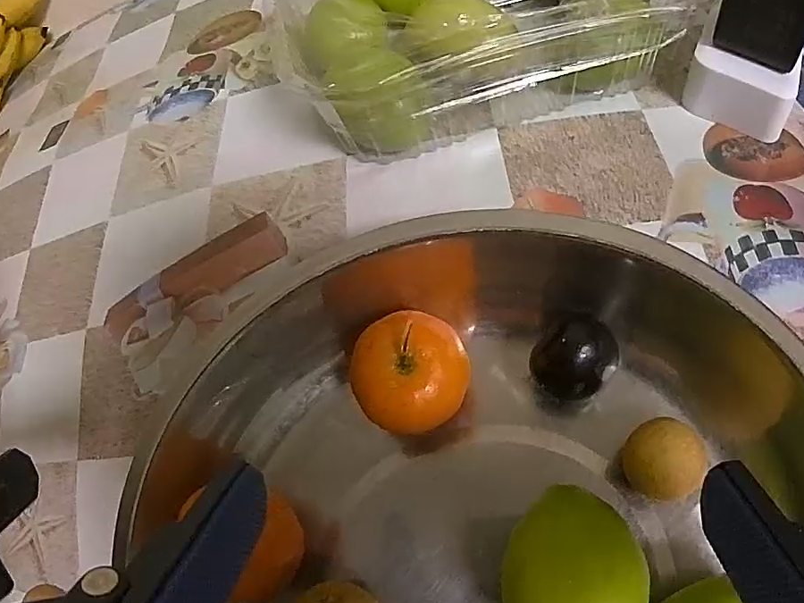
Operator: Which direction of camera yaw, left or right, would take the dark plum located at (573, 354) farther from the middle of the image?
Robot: Left
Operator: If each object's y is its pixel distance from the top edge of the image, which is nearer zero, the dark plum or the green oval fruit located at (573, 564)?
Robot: The dark plum
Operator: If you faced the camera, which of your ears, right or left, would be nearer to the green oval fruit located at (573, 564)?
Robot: Left
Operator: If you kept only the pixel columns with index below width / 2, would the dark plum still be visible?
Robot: No
